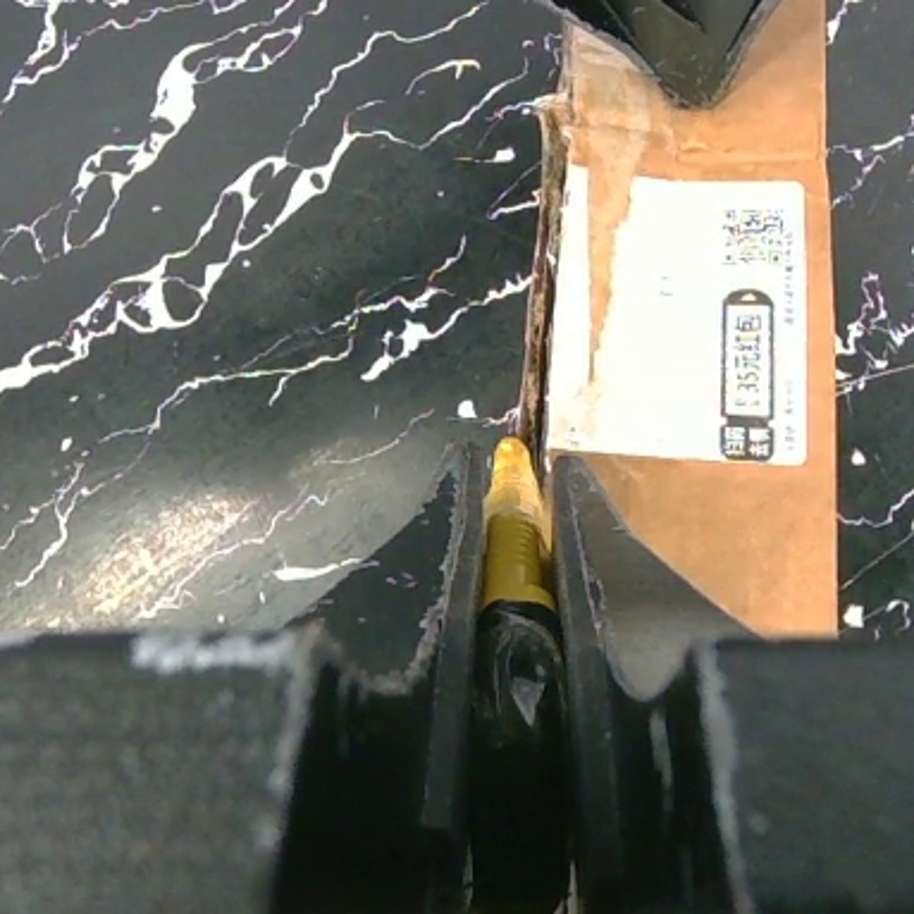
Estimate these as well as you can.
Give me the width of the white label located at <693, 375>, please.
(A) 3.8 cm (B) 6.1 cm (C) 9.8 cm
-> B
